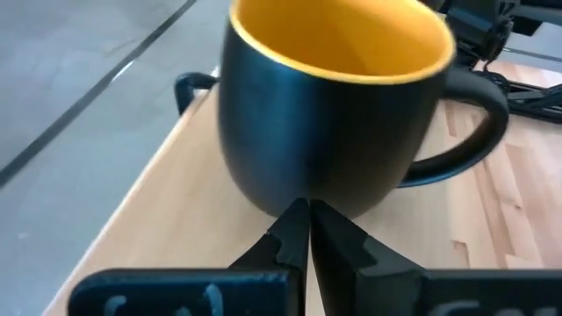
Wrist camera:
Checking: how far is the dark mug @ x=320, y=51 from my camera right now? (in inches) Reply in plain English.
From the viewpoint of this photo, the dark mug @ x=320, y=51 is 5.7 inches away.
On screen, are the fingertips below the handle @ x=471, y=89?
Yes.
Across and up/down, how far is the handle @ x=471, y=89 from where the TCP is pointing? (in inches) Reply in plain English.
In the wrist camera view, aligning the jaws with the handle @ x=471, y=89 takes a move of 2.6 inches to the right and 1.7 inches up.
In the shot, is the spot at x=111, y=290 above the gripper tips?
No.
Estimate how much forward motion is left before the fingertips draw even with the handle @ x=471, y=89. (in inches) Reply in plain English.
Projected onto the approach axis, the distance from the fingertips to the handle @ x=471, y=89 comes to 0.9 inches.
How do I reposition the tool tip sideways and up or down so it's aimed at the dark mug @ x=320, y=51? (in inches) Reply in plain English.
To center the dark mug @ x=320, y=51 on the tool axis, the gripper moves 0.3 inches to the right and 2.3 inches up.
